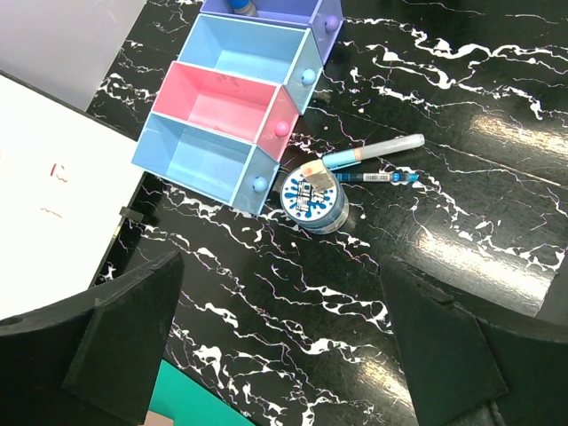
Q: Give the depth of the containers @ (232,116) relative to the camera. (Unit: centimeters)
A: 48.6 centimeters
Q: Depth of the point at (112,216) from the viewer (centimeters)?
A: 47.9 centimeters
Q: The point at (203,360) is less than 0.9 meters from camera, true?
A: yes
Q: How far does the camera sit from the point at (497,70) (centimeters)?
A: 39.5 centimeters
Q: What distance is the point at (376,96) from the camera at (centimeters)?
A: 43.4 centimeters
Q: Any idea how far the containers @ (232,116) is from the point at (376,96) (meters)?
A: 0.197 meters
